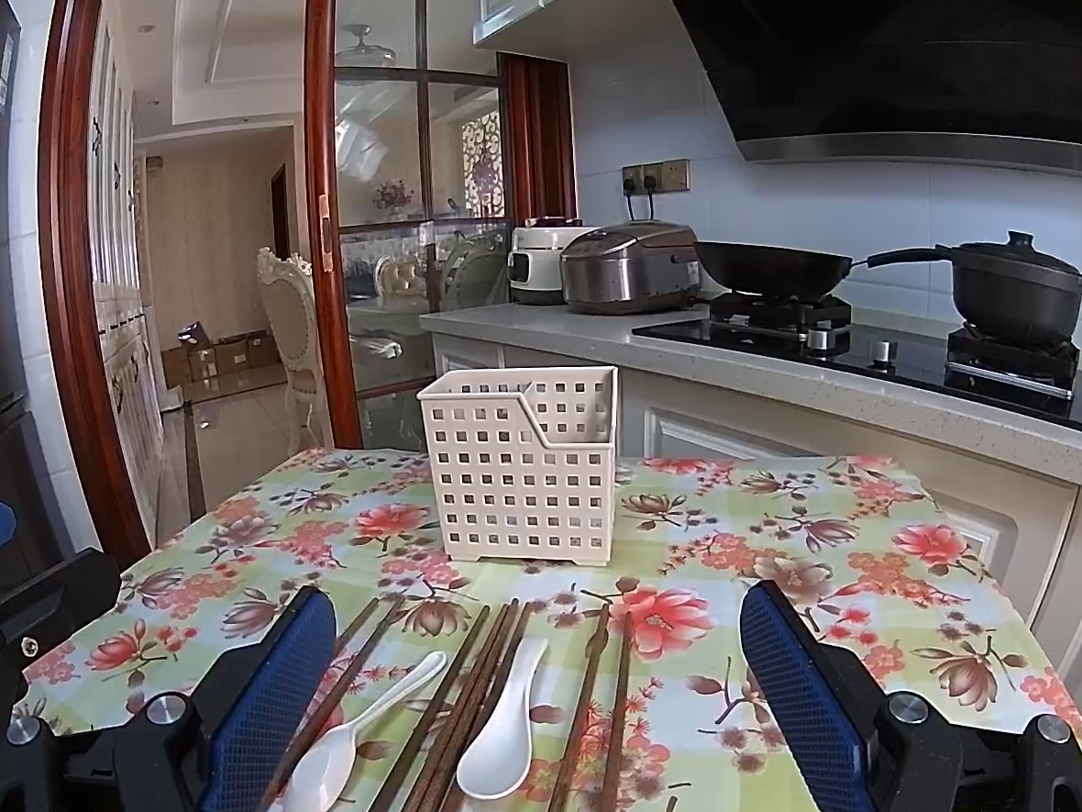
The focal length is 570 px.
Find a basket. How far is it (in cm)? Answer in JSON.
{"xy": [523, 443], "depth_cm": 43.0}
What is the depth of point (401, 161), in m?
1.566
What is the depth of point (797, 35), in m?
0.805
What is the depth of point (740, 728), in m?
0.281
